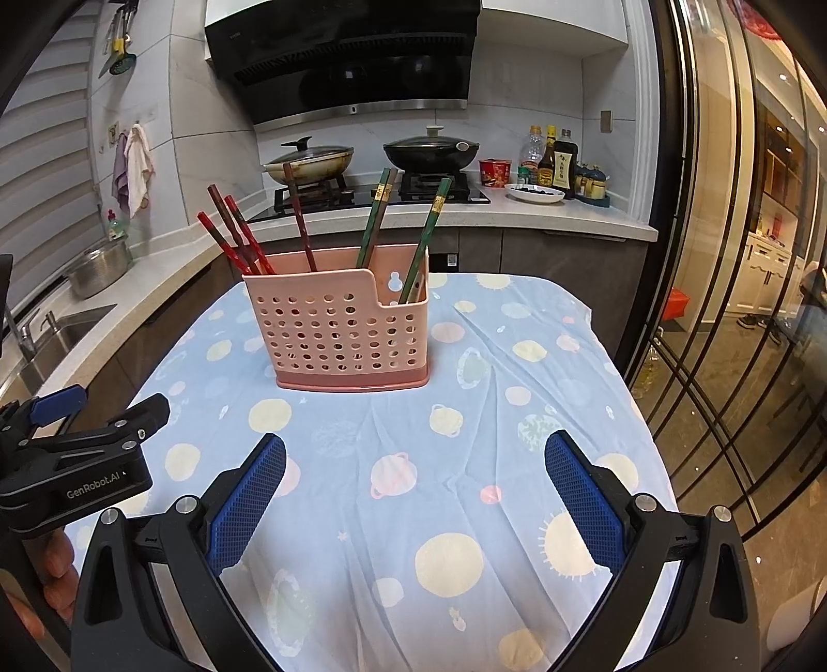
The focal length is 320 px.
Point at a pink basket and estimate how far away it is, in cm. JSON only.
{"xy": [331, 327], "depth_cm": 30.7}
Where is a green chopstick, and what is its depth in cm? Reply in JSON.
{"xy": [440, 197], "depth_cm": 29.3}
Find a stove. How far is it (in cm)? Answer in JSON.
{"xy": [331, 194], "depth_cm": 97.0}
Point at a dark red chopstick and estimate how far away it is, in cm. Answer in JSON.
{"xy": [205, 220], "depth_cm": 23.3}
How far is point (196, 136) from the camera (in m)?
0.688
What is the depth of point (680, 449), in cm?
79.9
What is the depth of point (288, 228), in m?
0.782
